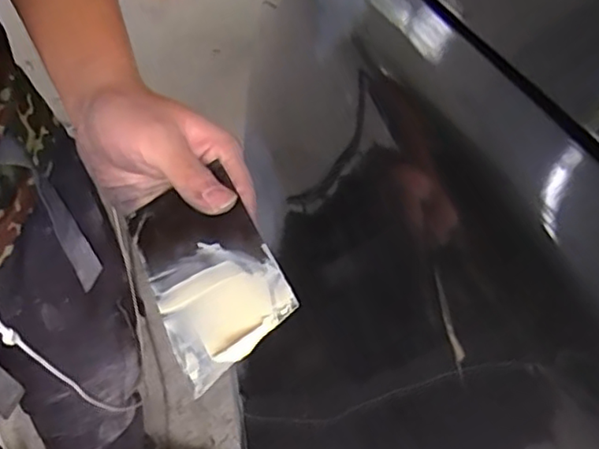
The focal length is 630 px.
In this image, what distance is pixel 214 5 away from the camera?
7.412 feet

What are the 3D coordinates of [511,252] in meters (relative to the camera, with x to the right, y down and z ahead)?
(0.083, 0.011, 0.244)

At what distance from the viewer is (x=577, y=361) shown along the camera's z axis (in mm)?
204

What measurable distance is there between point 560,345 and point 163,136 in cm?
22.5

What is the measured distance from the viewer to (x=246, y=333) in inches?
11.98

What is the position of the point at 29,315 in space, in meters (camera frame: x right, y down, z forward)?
(-0.259, 0.087, 0.606)

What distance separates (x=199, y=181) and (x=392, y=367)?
0.25m

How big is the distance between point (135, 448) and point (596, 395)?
3.090 ft

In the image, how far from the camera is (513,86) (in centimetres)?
26.4

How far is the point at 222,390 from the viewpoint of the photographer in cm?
127.2

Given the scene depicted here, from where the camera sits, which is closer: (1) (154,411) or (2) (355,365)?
(2) (355,365)

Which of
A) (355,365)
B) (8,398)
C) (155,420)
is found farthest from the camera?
(155,420)

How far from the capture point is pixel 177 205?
359mm

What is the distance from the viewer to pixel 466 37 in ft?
0.98

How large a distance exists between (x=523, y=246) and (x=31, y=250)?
0.47 meters

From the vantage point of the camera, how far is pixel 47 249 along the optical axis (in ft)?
1.92

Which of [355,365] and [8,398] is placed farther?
[8,398]

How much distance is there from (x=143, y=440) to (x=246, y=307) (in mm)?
824

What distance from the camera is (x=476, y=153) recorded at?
275mm

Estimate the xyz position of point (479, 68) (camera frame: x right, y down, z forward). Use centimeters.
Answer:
(8.2, -7.1, 28.5)

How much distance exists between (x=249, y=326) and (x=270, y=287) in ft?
0.07

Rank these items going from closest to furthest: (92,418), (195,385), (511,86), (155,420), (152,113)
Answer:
(511,86) < (195,385) < (152,113) < (92,418) < (155,420)

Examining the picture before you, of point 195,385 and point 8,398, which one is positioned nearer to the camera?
point 195,385
